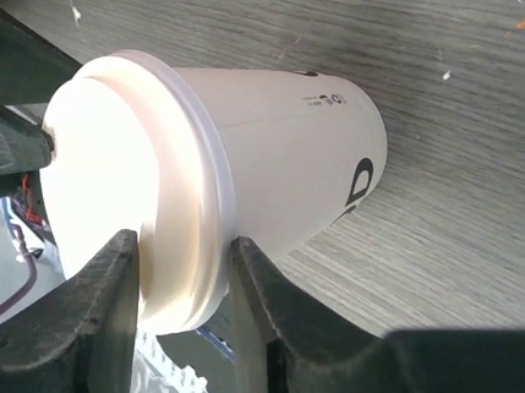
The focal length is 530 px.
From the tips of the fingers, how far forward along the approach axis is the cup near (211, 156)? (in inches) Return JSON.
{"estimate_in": 0.4}

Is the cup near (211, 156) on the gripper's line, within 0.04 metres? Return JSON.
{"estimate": true}

